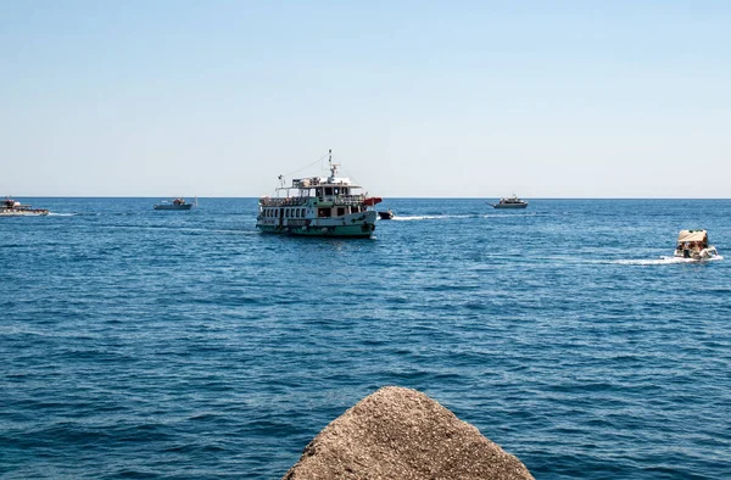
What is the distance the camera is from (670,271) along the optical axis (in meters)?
66.2

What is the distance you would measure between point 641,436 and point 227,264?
56.1 metres

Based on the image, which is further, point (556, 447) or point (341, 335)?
point (341, 335)

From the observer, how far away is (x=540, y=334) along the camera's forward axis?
121 ft

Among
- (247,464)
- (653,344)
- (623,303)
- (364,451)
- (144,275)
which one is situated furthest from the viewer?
(144,275)

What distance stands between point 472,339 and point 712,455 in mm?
15956

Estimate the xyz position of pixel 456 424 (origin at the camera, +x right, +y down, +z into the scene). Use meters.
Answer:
(1.15, 2.34, 9.38)

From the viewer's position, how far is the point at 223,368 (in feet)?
94.4

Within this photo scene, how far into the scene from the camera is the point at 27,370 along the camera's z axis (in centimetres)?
2841

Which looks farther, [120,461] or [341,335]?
[341,335]

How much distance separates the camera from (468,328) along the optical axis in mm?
38406

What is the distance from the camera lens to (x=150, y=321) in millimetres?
39906

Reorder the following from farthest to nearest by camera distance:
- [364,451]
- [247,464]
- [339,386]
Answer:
[339,386]
[247,464]
[364,451]

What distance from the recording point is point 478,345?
33.8 metres

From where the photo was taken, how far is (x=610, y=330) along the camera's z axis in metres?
38.0

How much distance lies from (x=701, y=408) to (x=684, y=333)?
14323 mm

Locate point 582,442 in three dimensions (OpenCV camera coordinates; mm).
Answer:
(6089, 5680, 20703)

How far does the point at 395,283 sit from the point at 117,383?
3435cm

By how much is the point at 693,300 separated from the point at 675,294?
288 centimetres

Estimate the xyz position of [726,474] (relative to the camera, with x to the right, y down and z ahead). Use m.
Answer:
(9.12, 5.92, 18.67)

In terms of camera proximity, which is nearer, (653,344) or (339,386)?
(339,386)

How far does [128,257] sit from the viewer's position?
79.8 meters

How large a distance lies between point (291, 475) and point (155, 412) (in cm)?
1598
